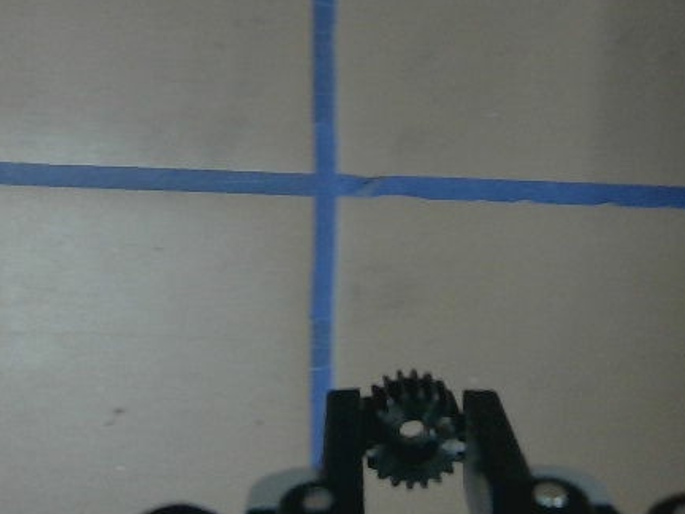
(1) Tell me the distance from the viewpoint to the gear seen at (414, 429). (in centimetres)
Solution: 15.2 cm.
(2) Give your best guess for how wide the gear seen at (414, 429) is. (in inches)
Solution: 0.6 in.
